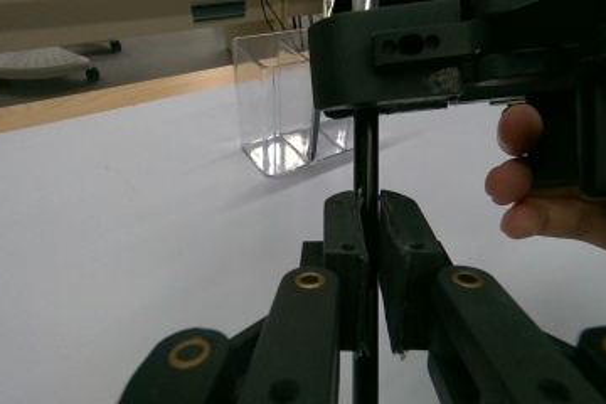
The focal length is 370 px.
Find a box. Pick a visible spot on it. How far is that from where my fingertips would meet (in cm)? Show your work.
Where the fingertips would meet: pixel (363, 222), depth ≈ 11.2 cm
Box: pixel (268, 93), depth ≈ 26.7 cm
Ahead = object depth - fingertip depth = 26.7 - 11.2 = 15.5 cm
Right of the fingertips ≈ -5.5 cm
Down from the fingertips ≈ -8.5 cm
Total distance = √(ahead² + right² + down²) = √(15.5² + (-5.5)² + (-8.5)²) = 18.5 cm
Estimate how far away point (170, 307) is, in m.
0.223
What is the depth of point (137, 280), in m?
0.234
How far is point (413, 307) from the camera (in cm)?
7.5
